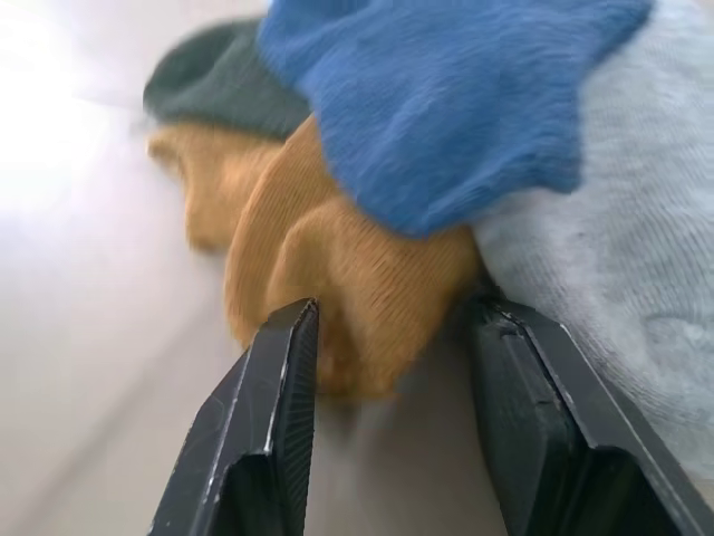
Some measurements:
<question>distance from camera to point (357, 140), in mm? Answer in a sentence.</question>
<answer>The depth of point (357, 140) is 100 millimeters.</answer>
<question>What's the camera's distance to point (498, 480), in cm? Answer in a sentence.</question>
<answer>The estimated depth of point (498, 480) from the camera is 7.4 centimeters.</answer>
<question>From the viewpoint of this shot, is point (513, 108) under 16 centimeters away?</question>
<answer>Yes</answer>
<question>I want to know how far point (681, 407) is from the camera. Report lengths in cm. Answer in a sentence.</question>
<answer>Point (681, 407) sits 7.5 centimeters from the camera.</answer>
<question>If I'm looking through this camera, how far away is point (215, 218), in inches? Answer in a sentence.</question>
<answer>Along the camera's viewing axis, point (215, 218) is 5.2 inches out.</answer>
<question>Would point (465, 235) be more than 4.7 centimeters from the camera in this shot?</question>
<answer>Yes</answer>
